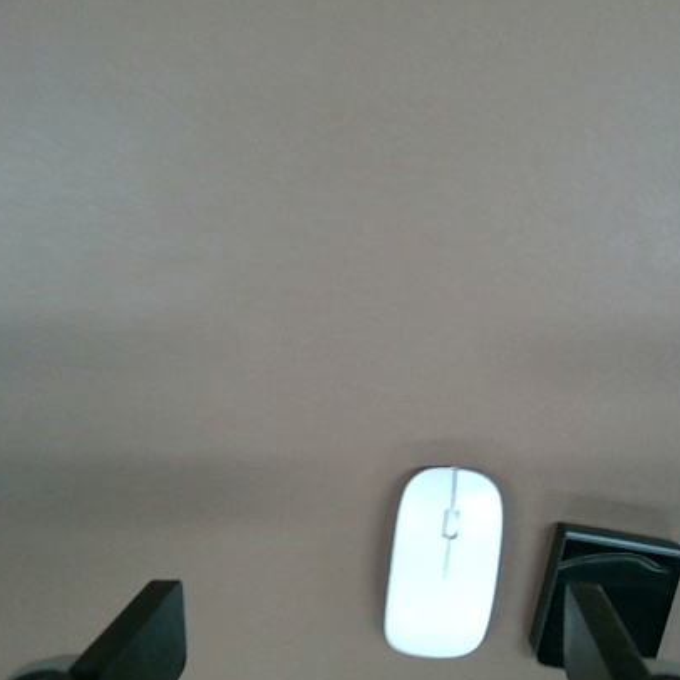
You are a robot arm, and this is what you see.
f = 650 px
the mouse @ (449, 518) offset from gripper (L/R): 2.8 cm to the right
the mouse @ (449, 518) depth (from camera): 34.6 cm
